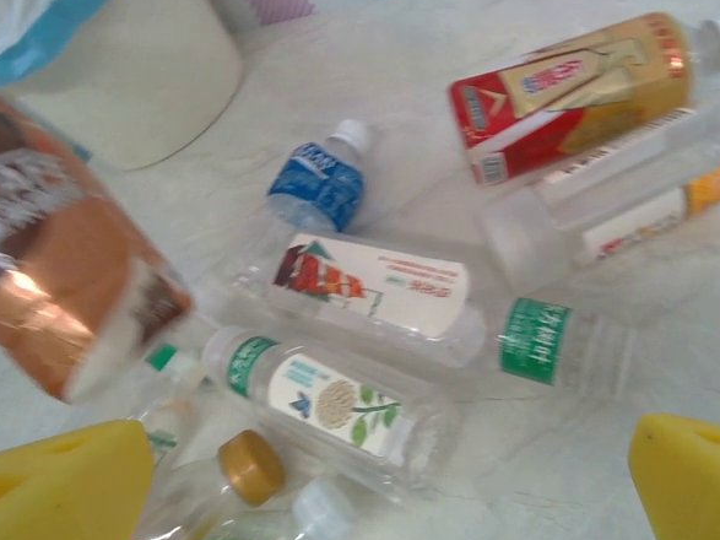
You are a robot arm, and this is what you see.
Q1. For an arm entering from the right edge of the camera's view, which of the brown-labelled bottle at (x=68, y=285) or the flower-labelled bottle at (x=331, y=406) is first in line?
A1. The flower-labelled bottle.

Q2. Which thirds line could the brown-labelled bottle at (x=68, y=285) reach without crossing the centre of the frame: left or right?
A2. Left.

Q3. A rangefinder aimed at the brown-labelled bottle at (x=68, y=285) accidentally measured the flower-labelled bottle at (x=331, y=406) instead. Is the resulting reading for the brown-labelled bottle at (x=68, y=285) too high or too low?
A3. Too high.

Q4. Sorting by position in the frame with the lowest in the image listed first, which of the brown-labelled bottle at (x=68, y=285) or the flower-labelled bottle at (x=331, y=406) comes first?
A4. The flower-labelled bottle.

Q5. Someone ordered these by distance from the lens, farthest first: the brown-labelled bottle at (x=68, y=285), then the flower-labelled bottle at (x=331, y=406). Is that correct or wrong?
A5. Wrong.

